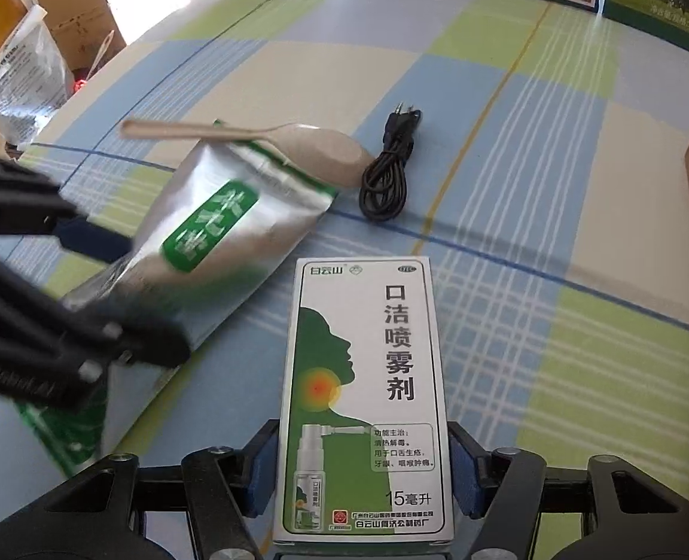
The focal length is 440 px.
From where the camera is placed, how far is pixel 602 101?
26.8cm

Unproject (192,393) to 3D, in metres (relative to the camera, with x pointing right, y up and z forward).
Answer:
(-0.072, -0.052, 0.197)

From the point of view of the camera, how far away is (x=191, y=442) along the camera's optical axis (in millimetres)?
184

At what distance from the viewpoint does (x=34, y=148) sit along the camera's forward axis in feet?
1.186

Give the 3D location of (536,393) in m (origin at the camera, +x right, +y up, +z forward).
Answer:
(0.081, -0.047, 0.173)

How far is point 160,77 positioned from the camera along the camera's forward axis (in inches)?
14.67

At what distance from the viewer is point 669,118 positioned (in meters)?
0.254

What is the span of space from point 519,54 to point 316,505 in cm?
34.8

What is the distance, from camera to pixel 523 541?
5.7 centimetres

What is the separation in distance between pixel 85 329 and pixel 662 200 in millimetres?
294

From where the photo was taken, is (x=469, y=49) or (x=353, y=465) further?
(x=469, y=49)

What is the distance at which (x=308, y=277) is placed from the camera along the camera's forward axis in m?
0.152

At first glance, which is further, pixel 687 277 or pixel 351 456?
pixel 687 277

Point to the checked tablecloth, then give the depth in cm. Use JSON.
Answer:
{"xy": [542, 245], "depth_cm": 21.2}

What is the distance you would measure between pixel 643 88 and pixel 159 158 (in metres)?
0.376

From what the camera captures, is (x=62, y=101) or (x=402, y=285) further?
(x=62, y=101)

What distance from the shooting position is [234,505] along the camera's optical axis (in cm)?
7.0

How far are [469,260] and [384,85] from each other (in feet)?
0.527
